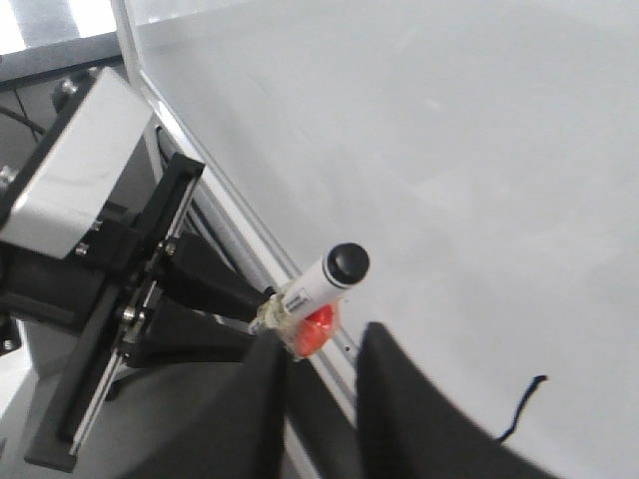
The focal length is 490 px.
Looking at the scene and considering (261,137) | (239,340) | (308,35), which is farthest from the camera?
(261,137)

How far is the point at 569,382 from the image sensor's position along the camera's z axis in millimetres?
204

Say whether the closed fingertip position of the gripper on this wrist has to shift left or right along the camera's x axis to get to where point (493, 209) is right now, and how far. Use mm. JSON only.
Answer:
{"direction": "right", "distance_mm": 71}

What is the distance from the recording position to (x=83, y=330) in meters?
0.205

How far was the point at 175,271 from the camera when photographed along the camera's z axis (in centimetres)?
23.2

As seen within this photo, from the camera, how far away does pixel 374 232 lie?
29.4 centimetres

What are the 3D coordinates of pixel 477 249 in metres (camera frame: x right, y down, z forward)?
(0.070, 0.010, 0.223)

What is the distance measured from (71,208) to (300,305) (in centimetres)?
9.1

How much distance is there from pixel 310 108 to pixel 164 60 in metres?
0.351

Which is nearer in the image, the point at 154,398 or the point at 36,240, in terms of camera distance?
the point at 36,240

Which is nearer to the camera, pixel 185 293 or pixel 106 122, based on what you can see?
pixel 106 122

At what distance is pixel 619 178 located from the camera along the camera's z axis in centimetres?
15.9

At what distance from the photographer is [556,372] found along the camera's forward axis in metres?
0.208

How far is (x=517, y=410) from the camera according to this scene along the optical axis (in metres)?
0.237

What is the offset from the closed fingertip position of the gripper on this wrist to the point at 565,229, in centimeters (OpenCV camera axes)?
(8.8, -3.2, 6.3)

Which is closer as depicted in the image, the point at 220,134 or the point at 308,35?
the point at 308,35

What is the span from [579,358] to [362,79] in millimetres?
167

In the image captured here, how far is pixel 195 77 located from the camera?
50.3 centimetres

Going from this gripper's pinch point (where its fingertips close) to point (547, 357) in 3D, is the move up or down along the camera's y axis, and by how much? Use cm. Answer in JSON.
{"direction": "down", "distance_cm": 2.3}

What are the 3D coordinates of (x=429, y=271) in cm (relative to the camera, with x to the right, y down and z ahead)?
(5.7, 2.3, 26.1)

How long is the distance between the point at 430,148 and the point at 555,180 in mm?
64

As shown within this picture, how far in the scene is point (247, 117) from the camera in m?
0.411

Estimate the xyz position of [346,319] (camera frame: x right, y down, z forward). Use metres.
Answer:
(0.018, 0.070, 0.375)

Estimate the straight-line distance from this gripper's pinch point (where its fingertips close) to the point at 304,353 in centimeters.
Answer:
10.9

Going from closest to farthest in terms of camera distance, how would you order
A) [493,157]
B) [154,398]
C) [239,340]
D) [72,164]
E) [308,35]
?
[72,164] → [493,157] → [239,340] → [308,35] → [154,398]

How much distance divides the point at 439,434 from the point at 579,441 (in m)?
0.179

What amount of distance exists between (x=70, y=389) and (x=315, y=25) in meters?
0.228
